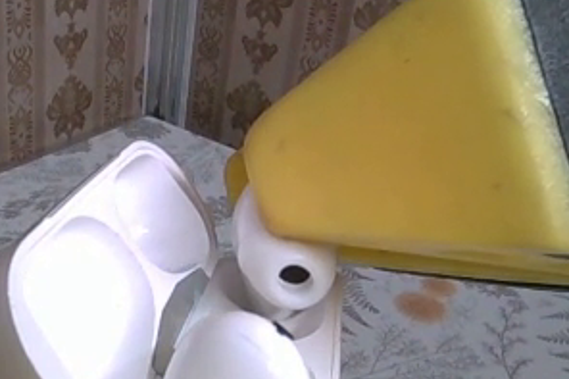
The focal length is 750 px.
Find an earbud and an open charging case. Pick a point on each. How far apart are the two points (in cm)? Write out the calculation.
Earbud: at (275, 256), depth ≈ 9.7 cm
Open charging case: at (98, 318), depth ≈ 7.6 cm
Offset in the image plane ≈ 2.0 cm
Depth offset = 9.7 - 7.6 = 2.1 cm
Straight-line distance = sqrt(offset in the image plane^2 + depth offset^2) = sqrt(2.0^2 + 2.1^2) = 2.9 cm
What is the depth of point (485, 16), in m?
0.08
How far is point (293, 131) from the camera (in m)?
0.09
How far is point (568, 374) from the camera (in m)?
0.55
